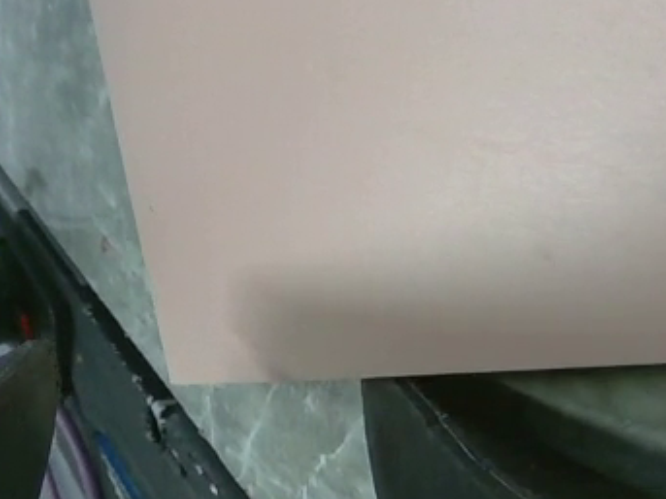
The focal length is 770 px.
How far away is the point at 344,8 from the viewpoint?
12.4 centimetres

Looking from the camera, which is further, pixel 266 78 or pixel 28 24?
pixel 28 24

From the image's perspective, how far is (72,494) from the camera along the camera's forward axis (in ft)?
1.417

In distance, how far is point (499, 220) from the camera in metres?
0.108

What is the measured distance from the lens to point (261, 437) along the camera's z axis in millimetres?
208

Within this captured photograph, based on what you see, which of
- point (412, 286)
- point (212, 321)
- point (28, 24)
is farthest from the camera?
point (28, 24)

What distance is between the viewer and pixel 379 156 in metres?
0.124

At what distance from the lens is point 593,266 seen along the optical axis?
99 millimetres

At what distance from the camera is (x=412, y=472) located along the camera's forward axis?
111 millimetres

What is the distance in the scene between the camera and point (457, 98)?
0.110 metres

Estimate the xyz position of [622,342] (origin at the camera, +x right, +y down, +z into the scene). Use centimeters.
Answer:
(3.5, 1.1, 9.8)

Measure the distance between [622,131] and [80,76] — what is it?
246 millimetres

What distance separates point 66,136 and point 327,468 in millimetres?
210

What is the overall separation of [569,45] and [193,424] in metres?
0.200

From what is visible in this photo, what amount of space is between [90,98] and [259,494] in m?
0.162

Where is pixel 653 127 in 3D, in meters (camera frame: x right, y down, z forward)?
(0.035, -0.014, 0.090)

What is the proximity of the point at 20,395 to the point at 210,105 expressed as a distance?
0.073 meters

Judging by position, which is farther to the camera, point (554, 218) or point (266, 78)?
point (266, 78)

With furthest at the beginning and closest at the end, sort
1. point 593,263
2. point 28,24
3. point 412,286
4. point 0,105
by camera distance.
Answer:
point 0,105
point 28,24
point 412,286
point 593,263

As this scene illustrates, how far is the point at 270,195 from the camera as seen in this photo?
0.491ft

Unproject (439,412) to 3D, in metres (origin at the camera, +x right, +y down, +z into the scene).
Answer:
(0.014, 0.022, 0.107)

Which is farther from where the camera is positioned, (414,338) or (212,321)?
(212,321)
